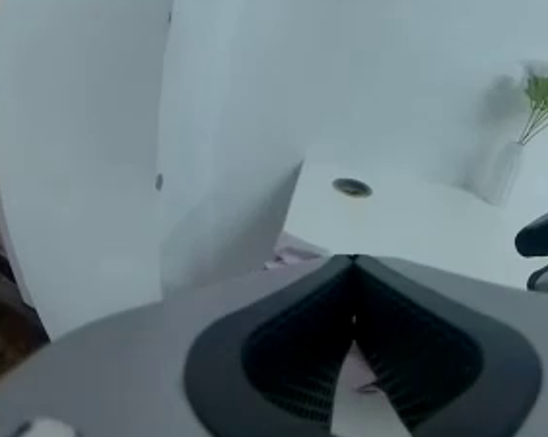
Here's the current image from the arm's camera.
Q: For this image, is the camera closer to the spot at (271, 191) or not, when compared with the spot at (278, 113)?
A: no
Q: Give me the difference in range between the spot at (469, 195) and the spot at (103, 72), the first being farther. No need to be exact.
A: 13 centimetres
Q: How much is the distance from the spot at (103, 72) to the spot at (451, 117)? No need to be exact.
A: 57 centimetres
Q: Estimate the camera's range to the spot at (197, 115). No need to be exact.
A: 46 centimetres
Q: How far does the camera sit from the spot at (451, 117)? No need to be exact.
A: 45 centimetres
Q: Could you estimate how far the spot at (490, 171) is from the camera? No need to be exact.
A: 46 centimetres
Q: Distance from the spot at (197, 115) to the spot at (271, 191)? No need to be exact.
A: 21 centimetres
